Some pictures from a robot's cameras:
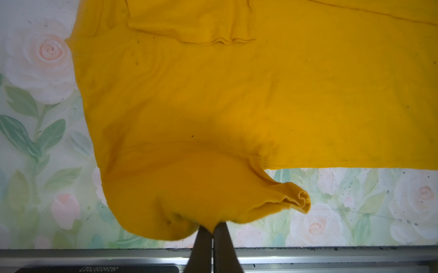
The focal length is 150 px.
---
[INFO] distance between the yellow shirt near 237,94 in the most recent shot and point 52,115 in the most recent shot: 238 mm
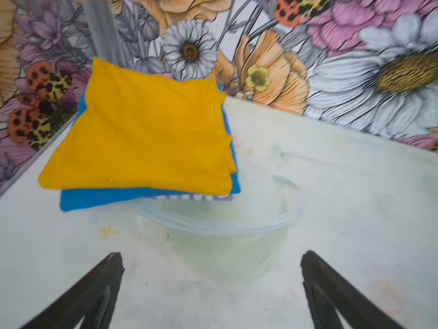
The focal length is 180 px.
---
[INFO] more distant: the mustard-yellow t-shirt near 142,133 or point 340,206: point 340,206
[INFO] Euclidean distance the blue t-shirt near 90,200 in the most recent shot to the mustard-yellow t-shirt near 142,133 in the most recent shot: 100 mm
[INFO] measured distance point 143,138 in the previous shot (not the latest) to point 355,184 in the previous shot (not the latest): 317 mm
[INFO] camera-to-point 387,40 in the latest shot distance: 341 mm
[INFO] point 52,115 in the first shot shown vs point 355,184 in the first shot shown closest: point 52,115 in the first shot shown
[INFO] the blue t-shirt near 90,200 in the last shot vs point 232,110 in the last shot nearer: the blue t-shirt near 90,200 in the last shot
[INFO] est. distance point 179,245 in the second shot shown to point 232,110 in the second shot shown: 286 mm
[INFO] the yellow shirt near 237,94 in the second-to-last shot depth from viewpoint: 216 mm
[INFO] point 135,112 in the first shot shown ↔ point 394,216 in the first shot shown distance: 415 mm
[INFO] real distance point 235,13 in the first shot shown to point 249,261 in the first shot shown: 328 mm
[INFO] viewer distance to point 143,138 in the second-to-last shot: 196 mm
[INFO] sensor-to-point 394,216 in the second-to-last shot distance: 243 mm
